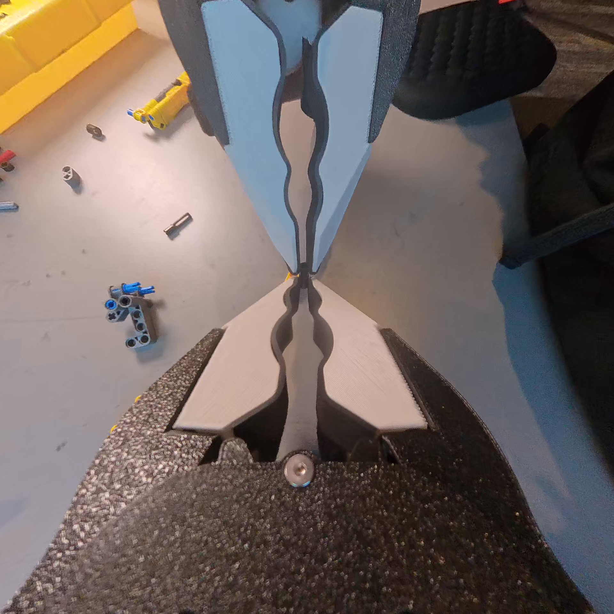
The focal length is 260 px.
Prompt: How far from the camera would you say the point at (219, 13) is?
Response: 87 millimetres or so.

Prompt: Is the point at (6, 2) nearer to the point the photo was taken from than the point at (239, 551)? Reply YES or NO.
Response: NO

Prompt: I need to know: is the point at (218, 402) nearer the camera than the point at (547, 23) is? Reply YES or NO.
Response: YES

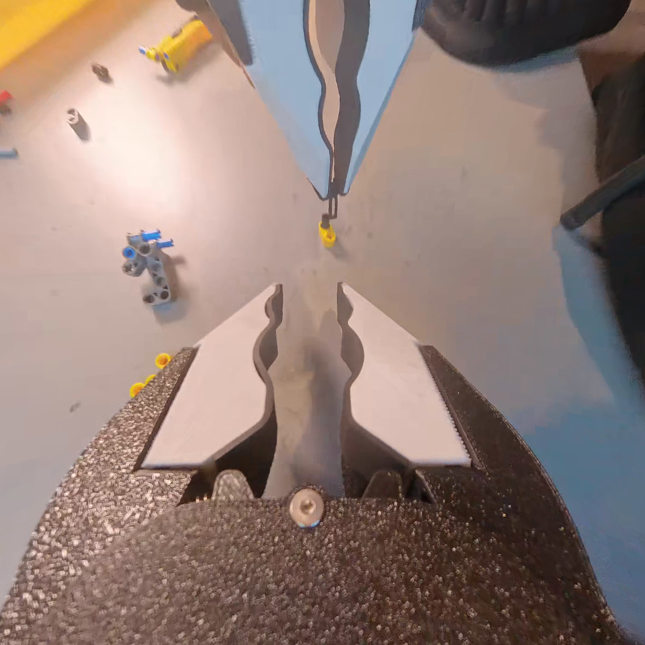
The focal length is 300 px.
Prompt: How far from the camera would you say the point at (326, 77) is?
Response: 229 millimetres or so.

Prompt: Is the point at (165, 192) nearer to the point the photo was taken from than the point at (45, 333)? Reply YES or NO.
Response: NO

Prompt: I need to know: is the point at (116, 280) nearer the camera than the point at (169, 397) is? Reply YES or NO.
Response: NO

